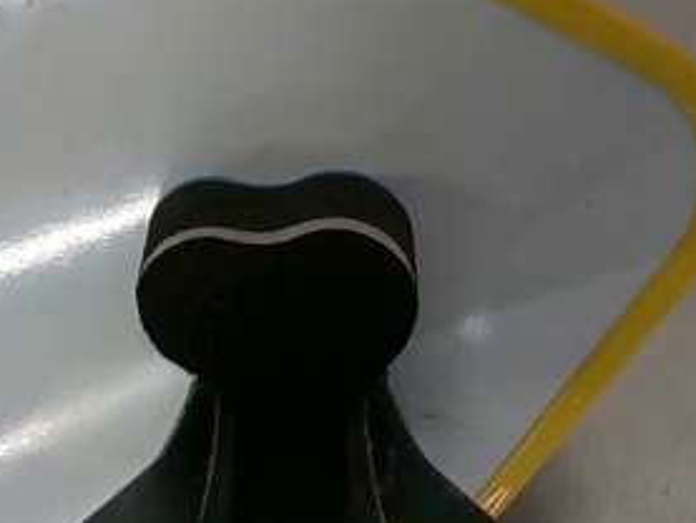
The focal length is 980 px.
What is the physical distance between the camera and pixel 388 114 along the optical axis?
0.145 metres

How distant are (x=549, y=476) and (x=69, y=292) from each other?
0.104 meters

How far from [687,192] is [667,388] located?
5.2 cm

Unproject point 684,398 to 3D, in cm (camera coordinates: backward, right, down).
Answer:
(-18.6, 6.3, 2.6)

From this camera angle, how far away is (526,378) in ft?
0.533

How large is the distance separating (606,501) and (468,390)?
2.12 inches

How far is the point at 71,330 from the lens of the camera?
16.3 centimetres

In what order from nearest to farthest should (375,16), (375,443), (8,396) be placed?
(375,443) < (375,16) < (8,396)

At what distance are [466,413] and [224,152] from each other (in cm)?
5.9

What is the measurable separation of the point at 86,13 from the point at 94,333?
0.173ft

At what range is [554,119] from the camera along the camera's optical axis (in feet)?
0.477

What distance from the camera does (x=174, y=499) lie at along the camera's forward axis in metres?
0.094

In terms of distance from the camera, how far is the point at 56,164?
152 millimetres

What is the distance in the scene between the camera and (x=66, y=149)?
0.494ft

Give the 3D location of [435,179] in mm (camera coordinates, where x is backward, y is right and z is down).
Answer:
(-149, 13, -12)

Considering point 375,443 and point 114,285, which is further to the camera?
point 114,285

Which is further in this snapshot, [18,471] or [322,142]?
[18,471]

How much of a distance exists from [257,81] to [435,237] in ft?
0.118

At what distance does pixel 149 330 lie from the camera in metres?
0.132

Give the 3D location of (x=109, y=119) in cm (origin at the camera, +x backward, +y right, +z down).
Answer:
(-14.8, -3.6, -2.1)

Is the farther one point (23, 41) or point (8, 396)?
point (8, 396)

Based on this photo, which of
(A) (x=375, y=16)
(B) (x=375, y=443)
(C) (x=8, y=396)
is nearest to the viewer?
(B) (x=375, y=443)

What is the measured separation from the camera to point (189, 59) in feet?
0.471
